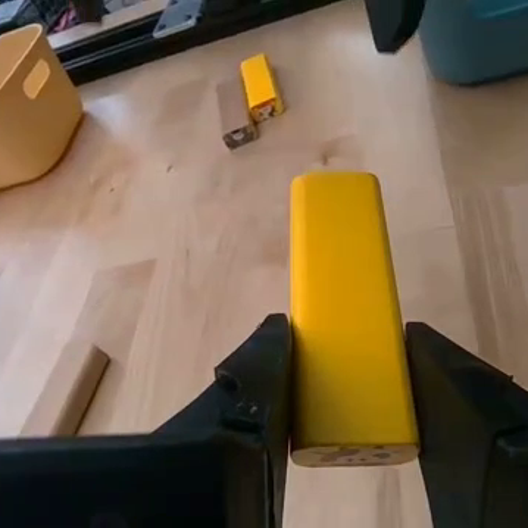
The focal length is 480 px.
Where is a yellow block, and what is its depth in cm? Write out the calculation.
Pixel: (344, 300)
Endpoints: (292, 320), (400, 317)
Size in the image = sqrt((400 - 292)^2 + (320 - 317)^2) = 108 px
Physical size: about 2.4 cm
Distance from the camera = focal length * physical size / size in the image = 480 * 2.4 / 108 = 10.7 cm
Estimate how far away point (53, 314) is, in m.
0.315
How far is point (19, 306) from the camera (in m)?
0.331
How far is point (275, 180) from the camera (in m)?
0.325
